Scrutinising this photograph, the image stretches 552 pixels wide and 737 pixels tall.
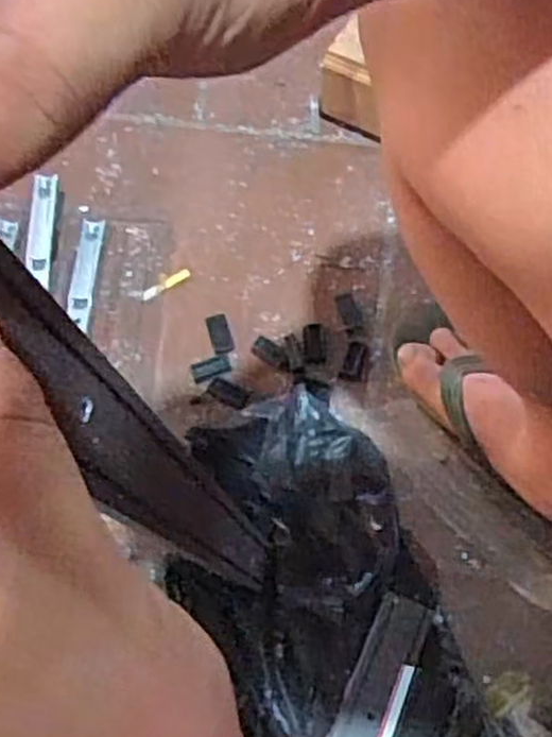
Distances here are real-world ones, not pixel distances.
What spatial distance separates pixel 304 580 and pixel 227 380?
18.7 cm

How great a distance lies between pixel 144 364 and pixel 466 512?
295 mm

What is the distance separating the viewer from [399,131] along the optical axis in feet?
1.118

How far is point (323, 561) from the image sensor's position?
611 mm

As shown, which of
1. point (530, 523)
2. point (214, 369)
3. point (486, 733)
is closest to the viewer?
point (486, 733)

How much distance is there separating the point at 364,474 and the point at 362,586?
0.283 feet

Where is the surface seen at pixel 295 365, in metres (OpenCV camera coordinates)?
(0.018, -0.001, 0.709)

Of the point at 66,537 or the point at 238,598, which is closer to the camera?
the point at 66,537

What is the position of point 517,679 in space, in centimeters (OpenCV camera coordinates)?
(17.4, 22.4, 56.9)

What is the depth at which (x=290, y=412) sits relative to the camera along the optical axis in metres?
0.595

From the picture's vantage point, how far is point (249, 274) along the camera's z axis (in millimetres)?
751

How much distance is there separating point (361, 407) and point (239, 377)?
106 millimetres

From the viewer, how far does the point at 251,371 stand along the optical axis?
70.8cm

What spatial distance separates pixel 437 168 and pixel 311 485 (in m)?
0.329

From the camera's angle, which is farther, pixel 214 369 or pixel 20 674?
pixel 214 369

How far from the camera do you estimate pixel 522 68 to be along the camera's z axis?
0.944 feet

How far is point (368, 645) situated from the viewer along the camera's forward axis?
1.946 ft

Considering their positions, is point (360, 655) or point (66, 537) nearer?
point (66, 537)

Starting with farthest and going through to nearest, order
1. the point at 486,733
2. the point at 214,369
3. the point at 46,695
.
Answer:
the point at 214,369, the point at 486,733, the point at 46,695

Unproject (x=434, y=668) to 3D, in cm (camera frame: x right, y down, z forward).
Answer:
(11.7, 22.2, 58.8)

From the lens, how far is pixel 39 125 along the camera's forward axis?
0.138m

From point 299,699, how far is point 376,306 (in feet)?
1.110

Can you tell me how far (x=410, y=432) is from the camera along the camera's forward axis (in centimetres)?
67.4
